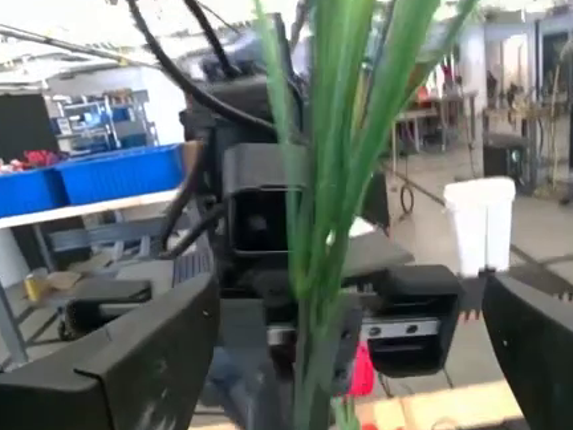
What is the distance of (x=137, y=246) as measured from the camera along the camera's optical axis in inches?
117.66

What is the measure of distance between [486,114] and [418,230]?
5.518 feet

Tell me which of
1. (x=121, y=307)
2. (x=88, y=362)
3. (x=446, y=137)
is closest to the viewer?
(x=88, y=362)

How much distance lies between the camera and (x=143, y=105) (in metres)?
4.351

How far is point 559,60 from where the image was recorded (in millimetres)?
4047

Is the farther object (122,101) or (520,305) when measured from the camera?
(122,101)

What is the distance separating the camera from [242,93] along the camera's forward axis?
229mm

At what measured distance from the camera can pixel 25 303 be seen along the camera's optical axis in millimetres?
2826

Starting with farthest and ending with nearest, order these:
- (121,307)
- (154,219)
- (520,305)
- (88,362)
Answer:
(154,219), (121,307), (520,305), (88,362)

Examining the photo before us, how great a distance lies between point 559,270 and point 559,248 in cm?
38.5

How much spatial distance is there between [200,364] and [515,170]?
5005 mm

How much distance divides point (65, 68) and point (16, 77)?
0.411 meters

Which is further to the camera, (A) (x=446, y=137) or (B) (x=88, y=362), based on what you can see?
(A) (x=446, y=137)

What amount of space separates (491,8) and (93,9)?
389.9 centimetres

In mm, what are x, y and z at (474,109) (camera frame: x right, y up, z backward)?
(2064, 1160, -4578)

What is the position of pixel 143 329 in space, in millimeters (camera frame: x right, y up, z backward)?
(-25, -20, -77)

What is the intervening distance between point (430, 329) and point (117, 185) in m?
2.149

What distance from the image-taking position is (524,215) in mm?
3764

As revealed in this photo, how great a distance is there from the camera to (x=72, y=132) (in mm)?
4292

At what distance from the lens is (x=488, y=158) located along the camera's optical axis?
4488mm

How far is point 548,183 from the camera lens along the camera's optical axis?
4.243 m

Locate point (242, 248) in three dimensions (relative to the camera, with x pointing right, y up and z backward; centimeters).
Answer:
(-2.1, -1.6, -20.5)

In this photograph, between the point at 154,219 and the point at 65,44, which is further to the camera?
the point at 65,44
